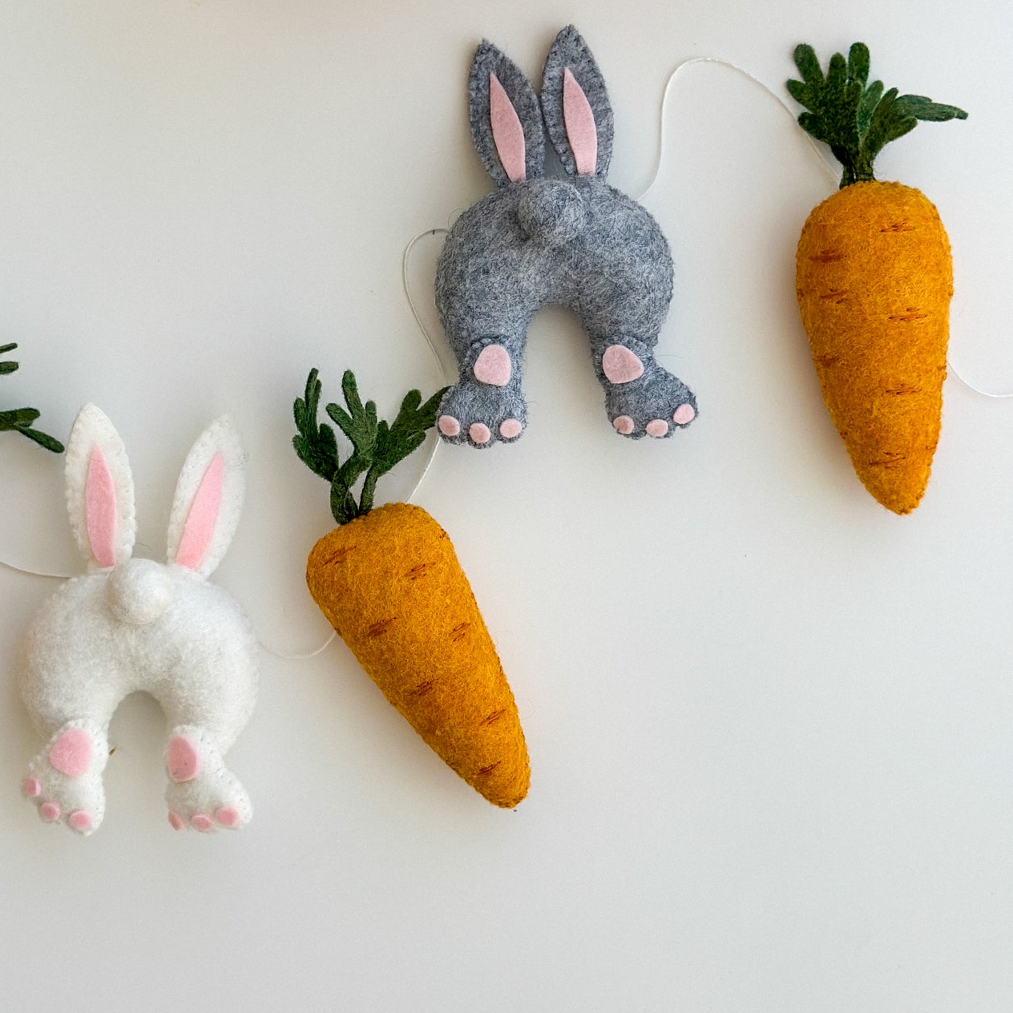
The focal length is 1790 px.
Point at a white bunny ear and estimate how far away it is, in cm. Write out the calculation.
Location: (207, 498)
Endpoints: (191, 568), (228, 415)
Apparent size = sqrt((228 - 191)**2 + (568 - 415)**2) = 157 px
Real size ~ 4.1 cm
Depth = focal length * real size / apparent size = 1790 * 4.1 / 157 = 46.7 cm
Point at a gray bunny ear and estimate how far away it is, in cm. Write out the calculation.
Location: (576, 106)
Endpoints: (564, 29), (591, 175)
Apparent size = sqrt((591 - 564)**2 + (175 - 29)**2) = 148 px
Real size ~ 4.0 cm
Depth = focal length * real size / apparent size = 1790 * 4.0 / 148 = 48.4 cm
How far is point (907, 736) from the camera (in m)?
0.47
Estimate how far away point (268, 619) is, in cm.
47.9
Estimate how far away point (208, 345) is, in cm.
48.7
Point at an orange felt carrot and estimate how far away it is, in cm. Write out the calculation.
Location: (876, 281)
Endpoints: (853, 45), (899, 513)
Apparent size = sqrt((899 - 853)**2 + (513 - 45)**2) = 470 px
Real size ~ 12.1 cm
Depth = focal length * real size / apparent size = 1790 * 12.1 / 470 = 46.1 cm
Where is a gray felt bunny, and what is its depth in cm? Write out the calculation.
Location: (551, 256)
Endpoints: (554, 40), (619, 432)
Apparent size = sqrt((619 - 554)**2 + (432 - 40)**2) = 397 px
Real size ~ 10.3 cm
Depth = focal length * real size / apparent size = 1790 * 10.3 / 397 = 46.4 cm
